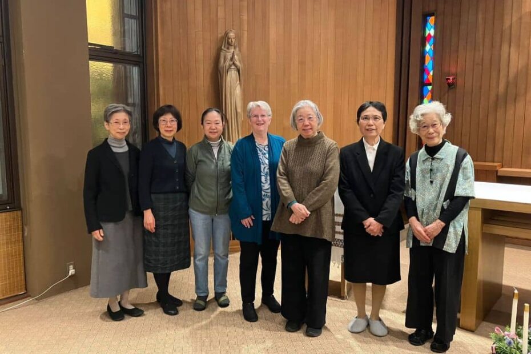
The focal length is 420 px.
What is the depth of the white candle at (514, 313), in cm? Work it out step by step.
Opposite edges: (516, 288), (512, 333)
Real size ≈ 19.8 cm
Size in the image = √((516 − 512)² + (333 − 288)²) = 45 px
Depth = focal length × real size ÷ size in the image = 420 × 19.8 ÷ 45 = 184.8 cm
